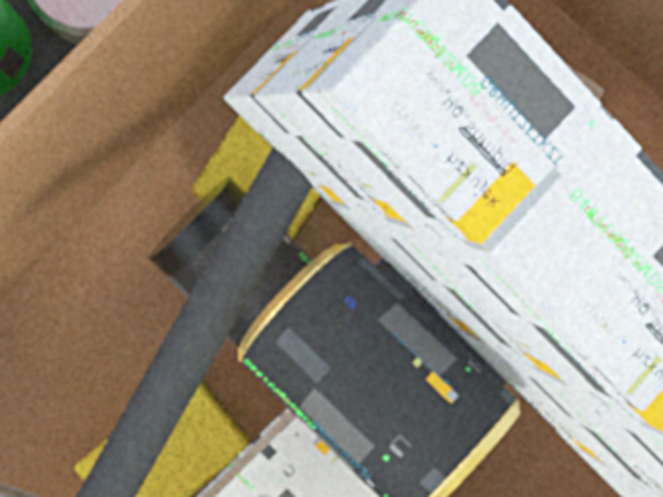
The spot at pixel [641, 158] or the hammer at [146, 419], farther from camera? Tell me briefly.
My answer is the hammer at [146, 419].
How far away from the viewer does the spot at pixel [573, 227] sit in centimeters? A rough figure will do. Tell me briefly.
36cm.
does the spot at pixel [231, 41] exceed 100cm in distance from the camera
Reply YES or NO.
NO
